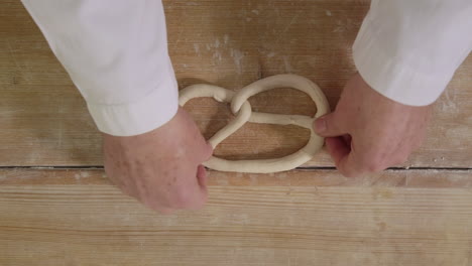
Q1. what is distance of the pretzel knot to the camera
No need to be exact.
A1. The camera sees the pretzel knot at a depth of 0.88 metres.

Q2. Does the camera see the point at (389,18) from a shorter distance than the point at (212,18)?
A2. Yes.

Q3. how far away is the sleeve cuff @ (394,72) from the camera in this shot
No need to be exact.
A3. The estimated depth of the sleeve cuff @ (394,72) from the camera is 0.72 metres.

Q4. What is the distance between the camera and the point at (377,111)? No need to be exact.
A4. From the viewpoint of this photo, the point at (377,111) is 0.75 metres away.

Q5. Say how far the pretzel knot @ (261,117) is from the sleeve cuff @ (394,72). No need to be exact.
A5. The Euclidean distance from the pretzel knot @ (261,117) to the sleeve cuff @ (394,72) measures 0.21 metres.

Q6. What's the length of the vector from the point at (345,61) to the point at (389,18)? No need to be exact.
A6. The actual distance between the point at (345,61) and the point at (389,18) is close to 0.18 metres.

